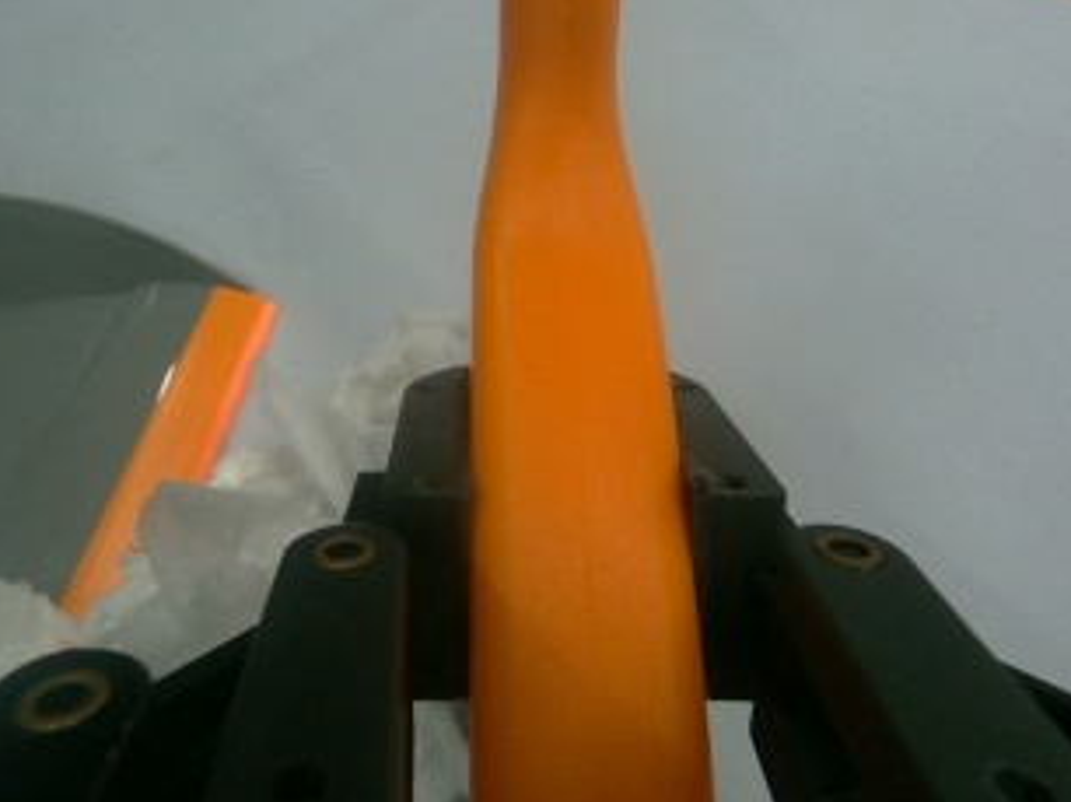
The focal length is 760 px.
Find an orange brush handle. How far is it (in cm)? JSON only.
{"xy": [589, 681], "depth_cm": 7.0}
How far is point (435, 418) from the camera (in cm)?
9.3
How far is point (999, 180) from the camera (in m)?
0.202
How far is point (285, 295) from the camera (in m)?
0.202
